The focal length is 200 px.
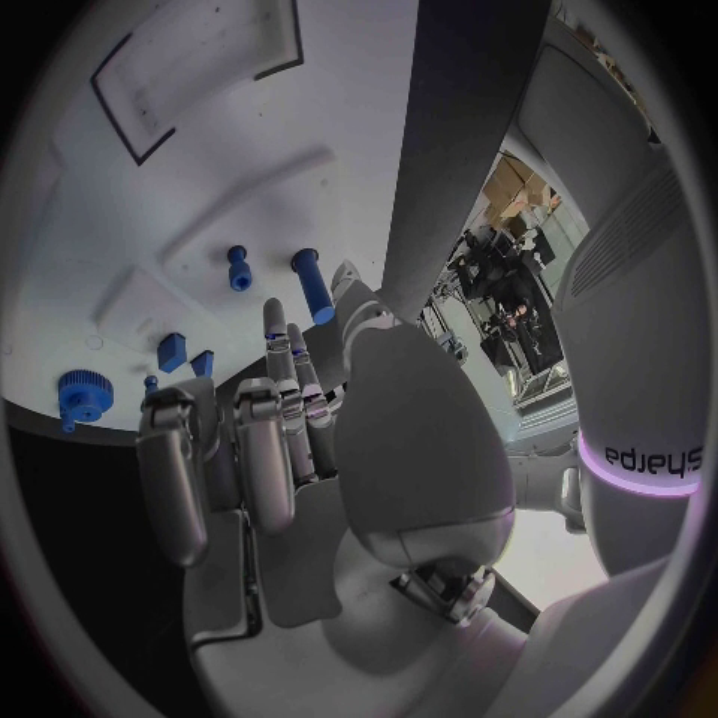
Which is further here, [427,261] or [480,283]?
[480,283]

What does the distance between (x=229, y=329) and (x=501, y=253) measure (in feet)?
9.521

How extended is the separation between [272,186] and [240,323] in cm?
10.6

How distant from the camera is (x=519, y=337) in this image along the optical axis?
2.269 m

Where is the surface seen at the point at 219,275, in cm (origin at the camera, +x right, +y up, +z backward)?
(-8.9, 4.4, -11.1)

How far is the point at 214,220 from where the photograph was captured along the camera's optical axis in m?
0.083

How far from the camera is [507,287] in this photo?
2.085 meters

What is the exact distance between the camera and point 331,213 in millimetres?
124

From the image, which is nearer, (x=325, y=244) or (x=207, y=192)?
(x=207, y=192)

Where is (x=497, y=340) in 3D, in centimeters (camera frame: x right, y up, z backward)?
(201.6, 20.8, -238.9)

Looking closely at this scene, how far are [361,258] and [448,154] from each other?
111mm

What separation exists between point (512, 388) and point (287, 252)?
3.540 meters

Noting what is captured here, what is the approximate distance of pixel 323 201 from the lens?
113mm

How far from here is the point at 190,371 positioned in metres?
0.166

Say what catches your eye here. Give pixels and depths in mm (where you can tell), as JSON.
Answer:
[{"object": "shorter blue peg", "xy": [237, 268], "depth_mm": 98}, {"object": "gear", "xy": [84, 395]}]

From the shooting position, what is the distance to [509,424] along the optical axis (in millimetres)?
2622

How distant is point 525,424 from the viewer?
8.003 ft

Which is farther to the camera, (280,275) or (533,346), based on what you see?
(533,346)
